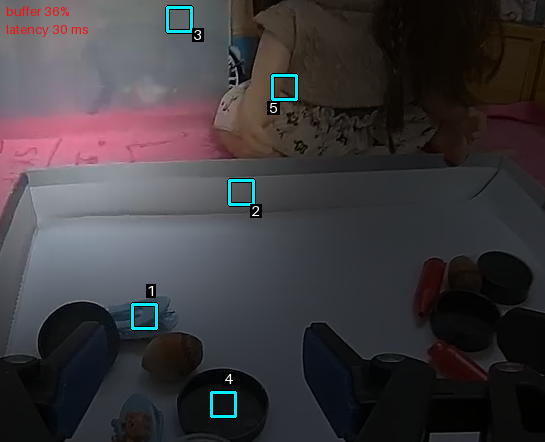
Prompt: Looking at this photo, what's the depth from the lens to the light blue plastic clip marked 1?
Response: 21.8 cm.

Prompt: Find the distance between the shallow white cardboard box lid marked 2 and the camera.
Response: 31.0 cm.

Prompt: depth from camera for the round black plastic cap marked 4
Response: 19.8 cm.

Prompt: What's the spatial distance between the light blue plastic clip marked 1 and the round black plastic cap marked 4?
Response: 5.0 cm.

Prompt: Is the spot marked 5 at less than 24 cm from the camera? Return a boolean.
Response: False

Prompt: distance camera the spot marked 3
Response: 40.6 cm.

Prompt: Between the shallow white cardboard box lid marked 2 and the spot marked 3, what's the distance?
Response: 18.0 cm.

